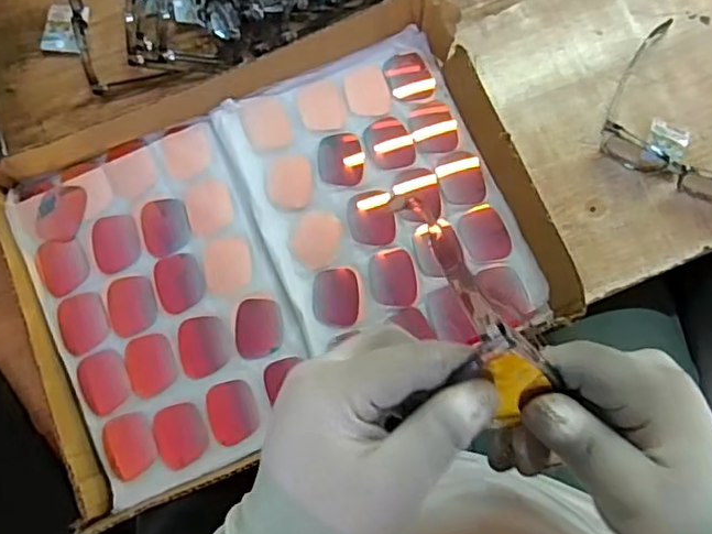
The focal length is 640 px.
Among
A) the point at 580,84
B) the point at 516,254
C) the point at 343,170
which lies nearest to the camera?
the point at 516,254

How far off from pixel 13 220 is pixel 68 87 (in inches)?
5.47

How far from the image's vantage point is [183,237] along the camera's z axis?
1.830 ft

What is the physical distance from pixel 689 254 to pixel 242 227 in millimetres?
397

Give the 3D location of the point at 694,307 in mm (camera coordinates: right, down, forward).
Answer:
(333, 40, 614)

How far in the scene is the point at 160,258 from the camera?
0.552m

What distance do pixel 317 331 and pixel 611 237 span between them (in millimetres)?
275

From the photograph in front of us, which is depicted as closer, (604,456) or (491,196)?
(604,456)

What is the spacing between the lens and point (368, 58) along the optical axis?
58.3 centimetres

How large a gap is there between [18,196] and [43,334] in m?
0.136

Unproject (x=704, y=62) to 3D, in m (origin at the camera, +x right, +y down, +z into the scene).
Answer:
(0.333, -0.195, 0.595)

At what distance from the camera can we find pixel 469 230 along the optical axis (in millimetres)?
554

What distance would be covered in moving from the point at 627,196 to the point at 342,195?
25.9 cm

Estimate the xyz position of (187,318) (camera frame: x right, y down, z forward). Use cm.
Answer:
(-14.0, 4.3, 54.2)

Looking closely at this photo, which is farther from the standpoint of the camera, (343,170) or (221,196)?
(343,170)

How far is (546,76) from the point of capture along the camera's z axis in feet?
1.964

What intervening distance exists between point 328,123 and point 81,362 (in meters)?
0.293

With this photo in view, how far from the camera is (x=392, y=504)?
0.852 feet

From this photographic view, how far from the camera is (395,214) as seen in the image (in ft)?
1.819

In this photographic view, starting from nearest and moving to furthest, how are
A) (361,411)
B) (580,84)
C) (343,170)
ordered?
(361,411), (580,84), (343,170)

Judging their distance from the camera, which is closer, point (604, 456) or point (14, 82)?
point (604, 456)

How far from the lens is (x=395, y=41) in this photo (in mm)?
582

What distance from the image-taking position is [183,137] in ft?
1.884
